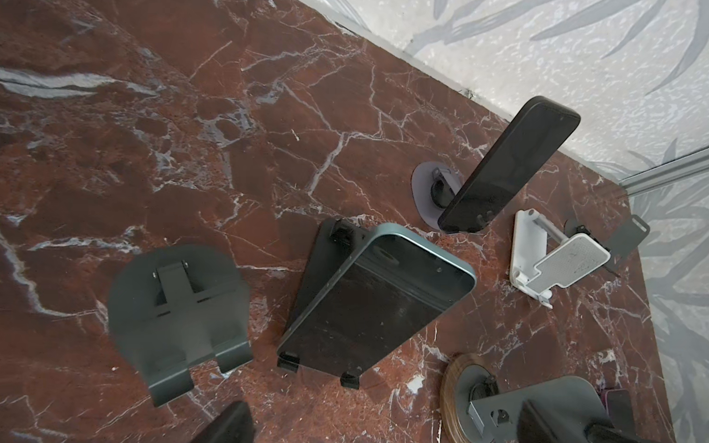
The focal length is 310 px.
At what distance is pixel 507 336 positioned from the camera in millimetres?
368

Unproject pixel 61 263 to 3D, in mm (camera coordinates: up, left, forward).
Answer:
(-26, 186, 221)

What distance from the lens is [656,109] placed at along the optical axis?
1.613ft

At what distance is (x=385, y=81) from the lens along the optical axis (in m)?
0.396

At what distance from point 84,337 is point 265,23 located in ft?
0.980

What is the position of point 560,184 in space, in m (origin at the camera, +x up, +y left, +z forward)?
(0.060, -0.360, 0.517)

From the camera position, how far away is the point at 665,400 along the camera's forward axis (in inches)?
19.35

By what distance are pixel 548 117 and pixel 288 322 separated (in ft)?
0.871

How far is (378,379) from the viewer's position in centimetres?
28.5

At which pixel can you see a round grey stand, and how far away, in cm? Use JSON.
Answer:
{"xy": [423, 184], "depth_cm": 37.5}

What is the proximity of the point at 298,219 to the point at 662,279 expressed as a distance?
0.755 m

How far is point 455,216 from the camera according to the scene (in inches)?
12.46

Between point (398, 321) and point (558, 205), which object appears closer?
point (398, 321)

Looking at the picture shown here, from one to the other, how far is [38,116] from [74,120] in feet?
0.058

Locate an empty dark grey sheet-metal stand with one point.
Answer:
(182, 310)

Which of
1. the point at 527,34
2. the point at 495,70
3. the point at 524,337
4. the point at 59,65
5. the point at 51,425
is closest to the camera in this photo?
the point at 51,425

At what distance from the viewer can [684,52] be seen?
1.321ft

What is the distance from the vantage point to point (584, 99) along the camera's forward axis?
0.493m

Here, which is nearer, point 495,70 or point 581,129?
point 495,70
